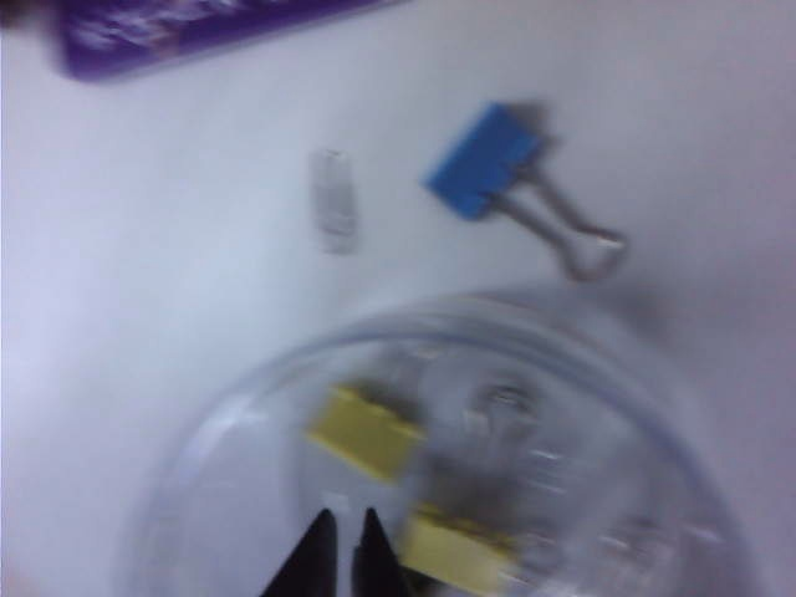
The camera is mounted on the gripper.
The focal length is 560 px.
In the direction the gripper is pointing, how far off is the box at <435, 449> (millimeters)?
45 millimeters
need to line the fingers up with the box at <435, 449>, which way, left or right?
right
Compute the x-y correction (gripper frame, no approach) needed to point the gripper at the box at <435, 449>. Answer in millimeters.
16 millimeters to the right, 32 millimeters down
